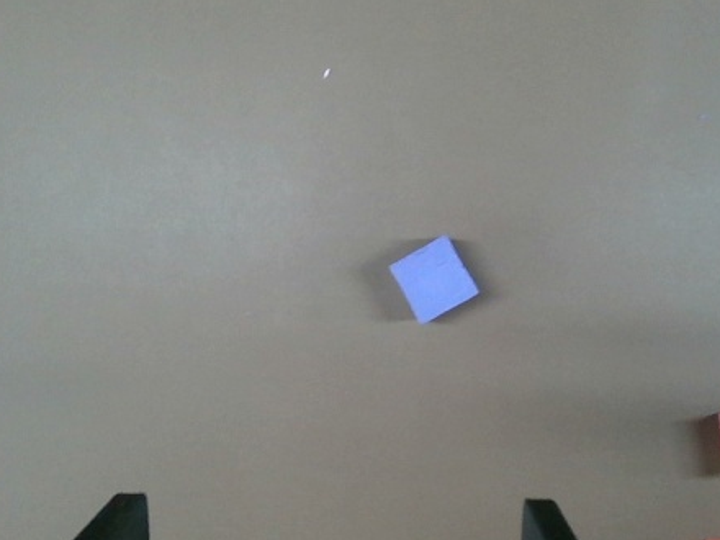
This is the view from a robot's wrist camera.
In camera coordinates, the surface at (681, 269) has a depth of 60 cm.
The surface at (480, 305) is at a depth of 62 cm.
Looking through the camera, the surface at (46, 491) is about 66 cm away.
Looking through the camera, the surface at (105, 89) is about 64 cm away.
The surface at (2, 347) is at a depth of 66 cm.
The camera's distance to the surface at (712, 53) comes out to 59 cm.
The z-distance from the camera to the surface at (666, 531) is 61 cm.
